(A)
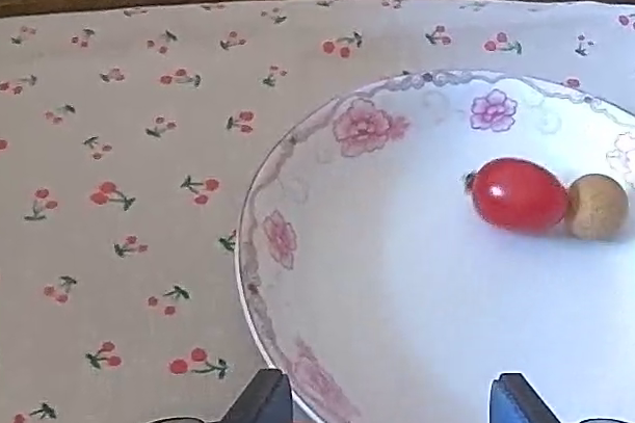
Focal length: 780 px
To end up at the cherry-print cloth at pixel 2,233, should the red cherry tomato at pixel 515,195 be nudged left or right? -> Left
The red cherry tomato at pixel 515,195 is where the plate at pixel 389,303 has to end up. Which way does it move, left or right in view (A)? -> Right
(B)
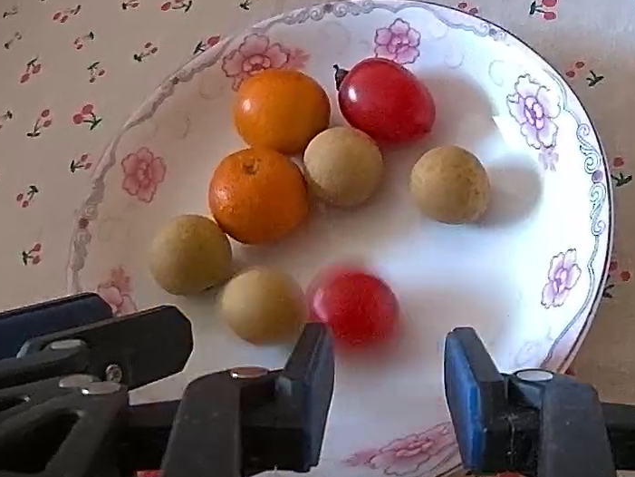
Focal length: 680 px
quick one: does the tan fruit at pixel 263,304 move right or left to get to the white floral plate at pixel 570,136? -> Right
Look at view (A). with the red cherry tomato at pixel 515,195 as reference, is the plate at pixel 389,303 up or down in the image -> Down
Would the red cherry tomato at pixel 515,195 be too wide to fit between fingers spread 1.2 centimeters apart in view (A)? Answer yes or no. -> Yes
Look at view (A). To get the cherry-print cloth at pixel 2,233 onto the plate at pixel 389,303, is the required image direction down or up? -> Down
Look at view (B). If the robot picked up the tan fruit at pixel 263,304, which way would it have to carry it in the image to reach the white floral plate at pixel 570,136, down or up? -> Up
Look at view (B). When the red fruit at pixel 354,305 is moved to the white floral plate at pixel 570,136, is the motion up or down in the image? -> Up
